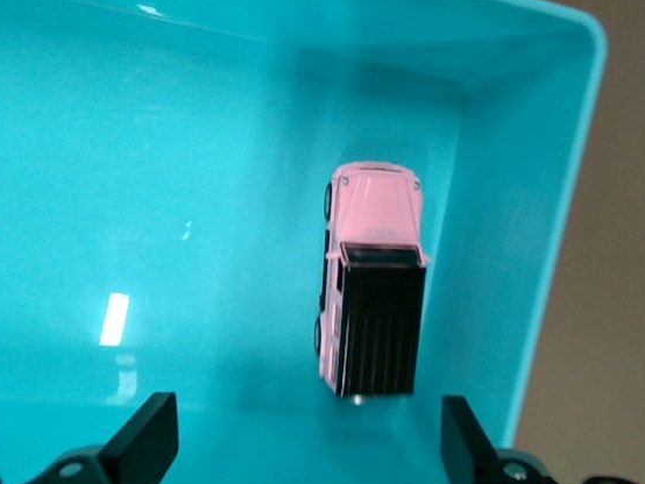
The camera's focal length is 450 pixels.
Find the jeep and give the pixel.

(370,280)

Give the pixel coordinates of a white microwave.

no white microwave in this image

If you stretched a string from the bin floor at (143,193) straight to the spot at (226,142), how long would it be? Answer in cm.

5.4 centimetres

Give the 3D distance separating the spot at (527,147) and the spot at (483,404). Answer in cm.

13.0 centimetres

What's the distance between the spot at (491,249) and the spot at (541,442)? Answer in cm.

18.4 centimetres

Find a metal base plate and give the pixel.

not in this picture

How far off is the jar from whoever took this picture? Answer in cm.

not found

